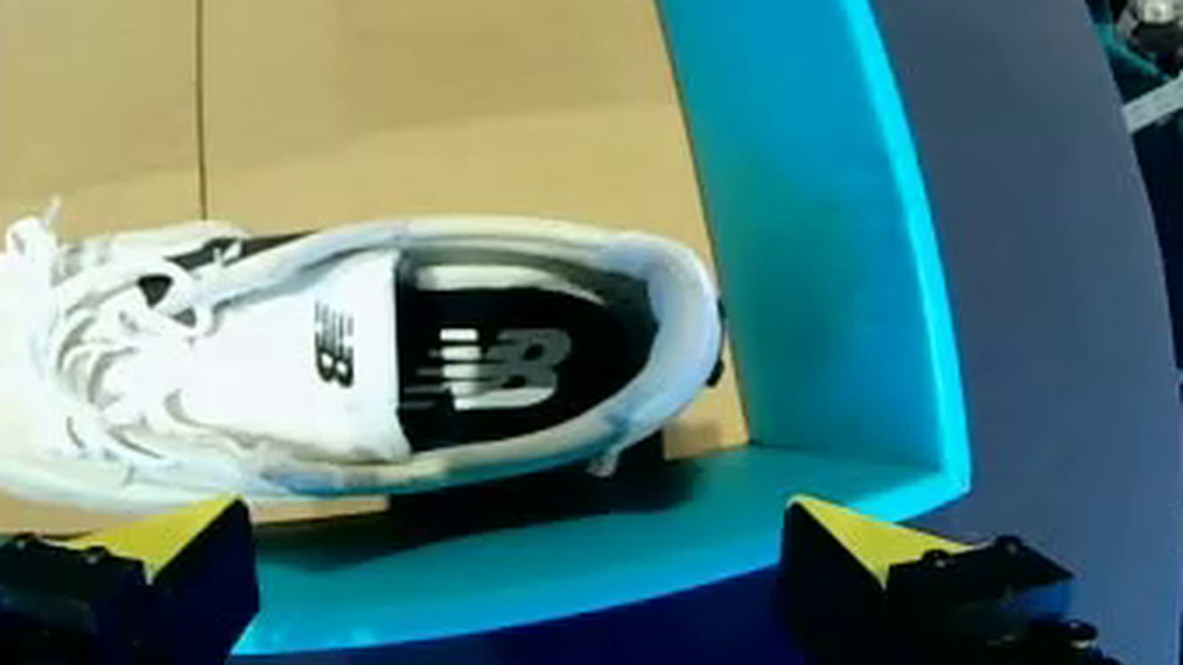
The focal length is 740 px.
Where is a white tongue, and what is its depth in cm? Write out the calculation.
Pixel: (295, 369)
Edge pixels: (283, 283), (295, 451)
Size in pixels = sqrt((295 - 283)^2 + (451 - 283)^2) = 168 px
Real size ≈ 4.4 cm
Depth = focal length * real size / size in pixels = 740 * 4.4 / 168 = 19.4 cm
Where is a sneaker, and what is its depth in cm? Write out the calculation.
Pixel: (386, 358)
Edge pixels: (320, 232), (320, 495)
Size in pixels = 495 - 232 = 263 px
Real size ≈ 6.8 cm
Depth = focal length * real size / size in pixels = 740 * 6.8 / 263 = 19.1 cm
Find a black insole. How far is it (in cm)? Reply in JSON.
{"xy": [495, 362], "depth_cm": 24.4}
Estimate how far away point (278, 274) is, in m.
0.188
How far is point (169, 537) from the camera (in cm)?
8.7
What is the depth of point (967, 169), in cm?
33.0
